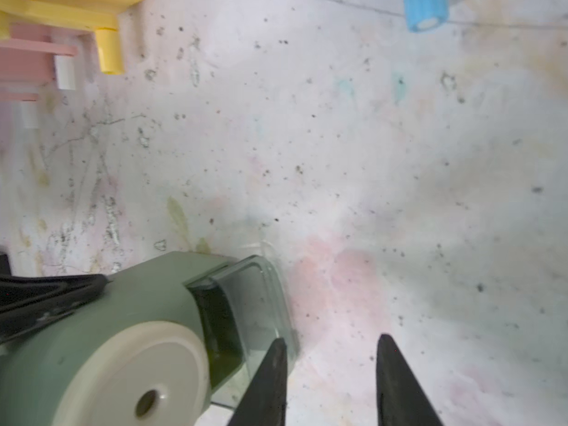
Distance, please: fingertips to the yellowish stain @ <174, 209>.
approximately 133 millimeters
